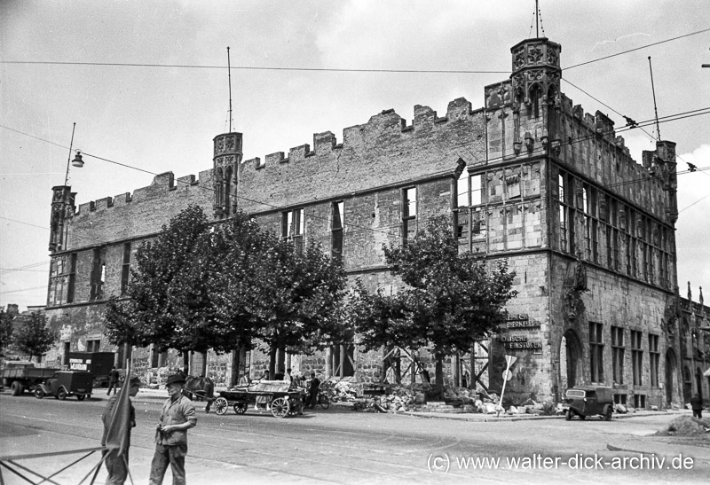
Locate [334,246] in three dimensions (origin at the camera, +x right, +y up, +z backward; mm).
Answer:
(-1014, -173, -34719)

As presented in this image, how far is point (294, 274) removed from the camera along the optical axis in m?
26.6

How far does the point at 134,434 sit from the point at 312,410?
10.4m

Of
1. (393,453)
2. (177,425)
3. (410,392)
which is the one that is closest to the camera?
(177,425)

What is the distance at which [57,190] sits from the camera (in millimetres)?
51875

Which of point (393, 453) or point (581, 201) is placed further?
point (581, 201)

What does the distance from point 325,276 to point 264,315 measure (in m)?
3.17

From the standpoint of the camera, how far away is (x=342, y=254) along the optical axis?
112 ft

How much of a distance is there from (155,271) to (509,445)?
21.1m

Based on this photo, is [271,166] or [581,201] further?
[271,166]

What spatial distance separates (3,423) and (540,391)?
17.8 metres

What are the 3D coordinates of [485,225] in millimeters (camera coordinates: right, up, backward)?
(5268, 679, -28750)

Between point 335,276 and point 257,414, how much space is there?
639 centimetres

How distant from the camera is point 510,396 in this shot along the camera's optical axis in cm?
2688

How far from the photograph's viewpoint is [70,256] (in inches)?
1972

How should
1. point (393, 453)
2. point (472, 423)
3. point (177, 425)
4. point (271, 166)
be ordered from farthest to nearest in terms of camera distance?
1. point (271, 166)
2. point (472, 423)
3. point (393, 453)
4. point (177, 425)

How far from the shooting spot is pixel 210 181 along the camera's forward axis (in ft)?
134

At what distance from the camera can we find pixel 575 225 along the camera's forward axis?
96.9 feet

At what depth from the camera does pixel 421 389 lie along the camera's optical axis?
26500mm

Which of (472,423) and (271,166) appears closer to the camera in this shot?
(472,423)

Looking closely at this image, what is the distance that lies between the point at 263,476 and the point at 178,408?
6.78 feet

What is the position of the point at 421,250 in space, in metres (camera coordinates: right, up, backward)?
(2.42, -0.29, -26.14)

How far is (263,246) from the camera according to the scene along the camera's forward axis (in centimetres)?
2920
